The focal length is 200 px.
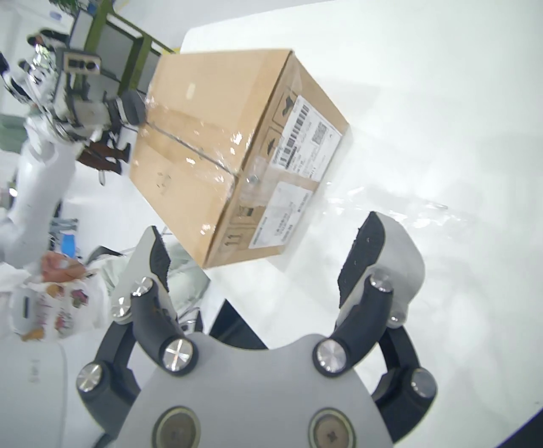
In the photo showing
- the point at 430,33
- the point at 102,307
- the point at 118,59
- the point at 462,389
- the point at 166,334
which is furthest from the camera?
the point at 118,59

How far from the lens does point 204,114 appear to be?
0.798ft

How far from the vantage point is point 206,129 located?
240 mm

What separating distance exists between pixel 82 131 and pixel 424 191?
53.7cm

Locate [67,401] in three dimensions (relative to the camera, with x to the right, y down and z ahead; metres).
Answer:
(-0.286, 0.273, 0.251)

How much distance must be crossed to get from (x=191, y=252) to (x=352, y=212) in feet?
0.74

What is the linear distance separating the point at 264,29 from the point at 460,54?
1.250 feet

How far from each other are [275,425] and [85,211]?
463.4 centimetres

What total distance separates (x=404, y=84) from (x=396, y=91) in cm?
1.2

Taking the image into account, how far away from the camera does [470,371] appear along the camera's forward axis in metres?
0.19

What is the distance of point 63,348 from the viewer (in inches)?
12.26

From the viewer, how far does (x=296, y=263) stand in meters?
0.34

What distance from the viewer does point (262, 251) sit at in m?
0.31

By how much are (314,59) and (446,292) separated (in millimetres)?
393

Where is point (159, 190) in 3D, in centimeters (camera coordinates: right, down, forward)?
(-16.6, -3.8, 31.4)

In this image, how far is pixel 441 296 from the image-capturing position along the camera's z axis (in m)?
0.22

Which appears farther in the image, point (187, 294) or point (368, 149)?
point (187, 294)

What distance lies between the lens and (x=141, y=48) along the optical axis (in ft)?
4.32

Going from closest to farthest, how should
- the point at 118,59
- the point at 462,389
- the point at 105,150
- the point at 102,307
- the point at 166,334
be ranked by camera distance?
the point at 166,334 < the point at 462,389 < the point at 102,307 < the point at 118,59 < the point at 105,150

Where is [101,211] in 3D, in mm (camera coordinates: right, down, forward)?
(-2408, -34, 2893)

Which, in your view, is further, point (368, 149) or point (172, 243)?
point (172, 243)

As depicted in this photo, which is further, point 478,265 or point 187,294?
point 187,294

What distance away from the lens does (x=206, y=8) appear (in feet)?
5.30
